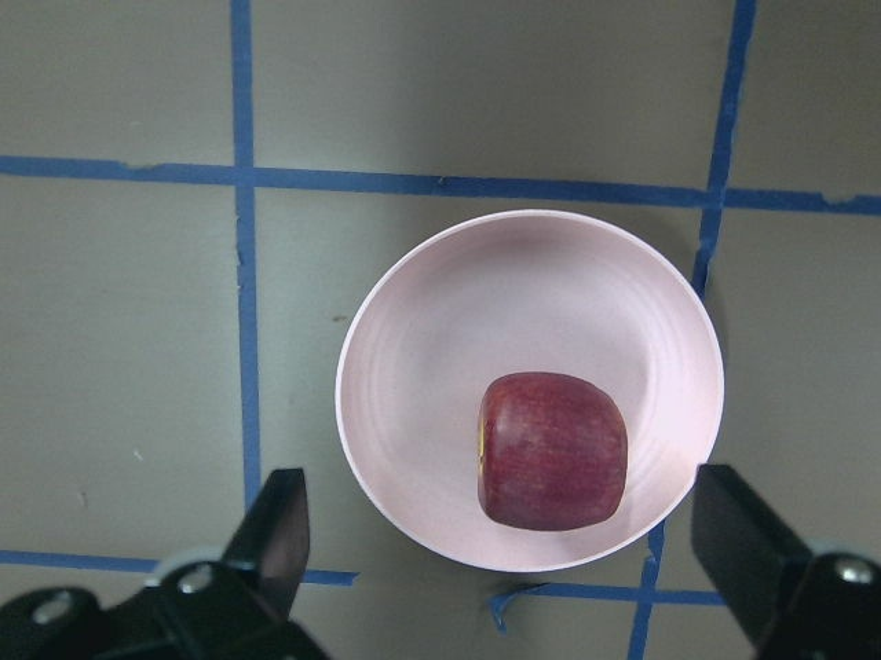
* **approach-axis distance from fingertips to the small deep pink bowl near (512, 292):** 185 millimetres.
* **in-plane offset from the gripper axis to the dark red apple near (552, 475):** Right 30 millimetres; down 50 millimetres.
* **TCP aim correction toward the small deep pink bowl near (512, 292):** Right 16 millimetres; up 20 millimetres.
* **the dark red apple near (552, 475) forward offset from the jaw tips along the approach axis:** 115 millimetres.
